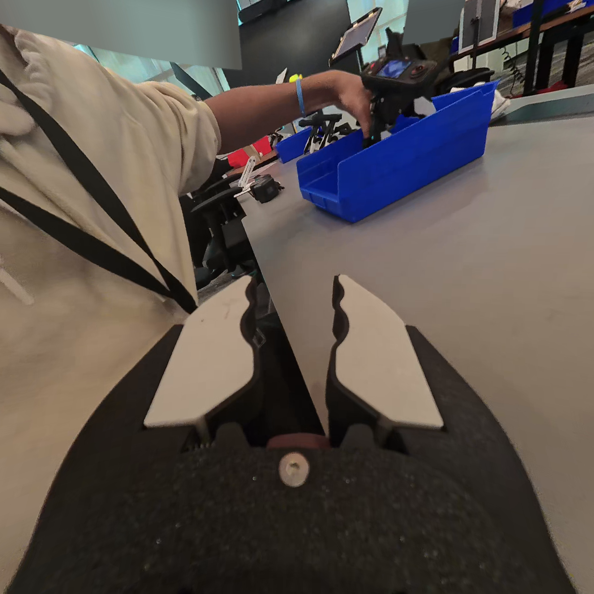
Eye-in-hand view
Looking through the camera, the blue bin at pixel (402, 167) is about 40 cm away.
Seen from the camera, the spot at (227, 463) lies at a depth of 5 cm.
From the spot at (94, 296) to the grey table at pixel (450, 289) it is 33 cm.
From the viewpoint of this photo, the spot at (94, 296) is 23 cm away.
